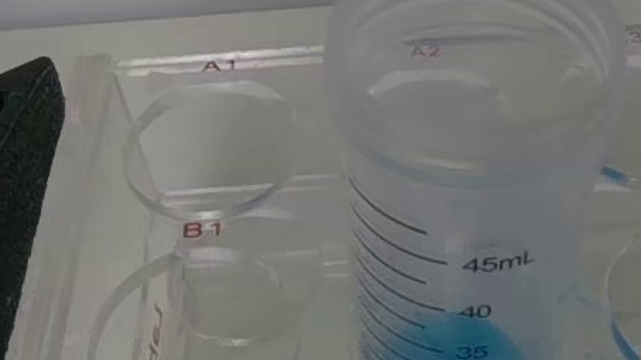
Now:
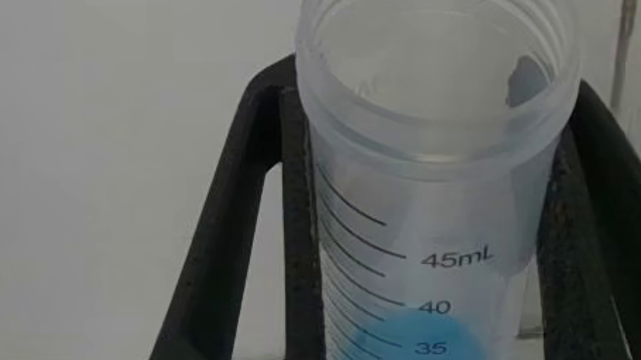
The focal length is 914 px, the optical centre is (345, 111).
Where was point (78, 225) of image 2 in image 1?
out of view
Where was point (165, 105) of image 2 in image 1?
out of view
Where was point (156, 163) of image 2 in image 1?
out of view
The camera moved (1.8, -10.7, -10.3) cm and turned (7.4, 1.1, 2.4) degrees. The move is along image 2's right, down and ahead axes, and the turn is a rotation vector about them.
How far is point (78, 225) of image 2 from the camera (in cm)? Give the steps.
Same point in image 1: out of view, so can't triangulate
Estimated depth ~ 33.4 cm
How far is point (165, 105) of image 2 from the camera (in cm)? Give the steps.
Same point in image 1: out of view, so can't triangulate
Estimated depth ~ 30.3 cm
